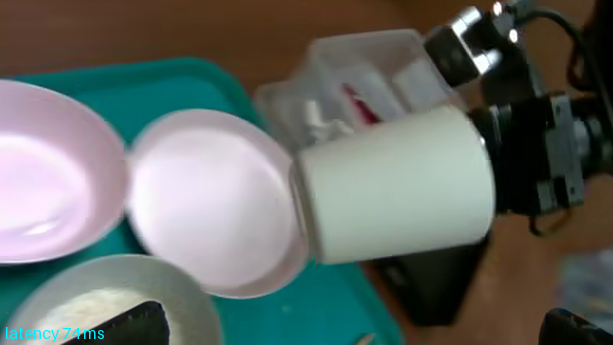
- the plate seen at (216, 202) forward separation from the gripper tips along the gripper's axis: 0.252 m
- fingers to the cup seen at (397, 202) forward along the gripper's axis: 0.090 m
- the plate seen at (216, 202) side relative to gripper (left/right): left
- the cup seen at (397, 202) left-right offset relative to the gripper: 0.021 m right
